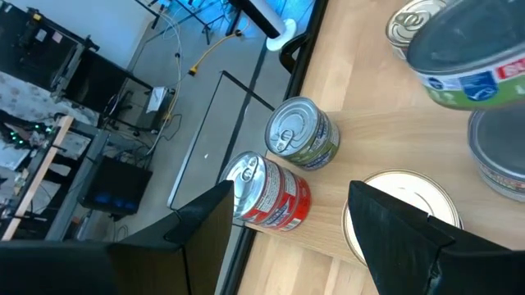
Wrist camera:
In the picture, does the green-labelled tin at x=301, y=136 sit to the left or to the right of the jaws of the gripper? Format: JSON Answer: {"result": "right"}
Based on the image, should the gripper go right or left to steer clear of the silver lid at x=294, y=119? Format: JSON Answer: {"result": "left"}
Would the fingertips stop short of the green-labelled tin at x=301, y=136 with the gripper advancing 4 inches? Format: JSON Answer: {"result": true}
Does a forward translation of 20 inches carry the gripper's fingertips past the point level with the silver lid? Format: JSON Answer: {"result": true}
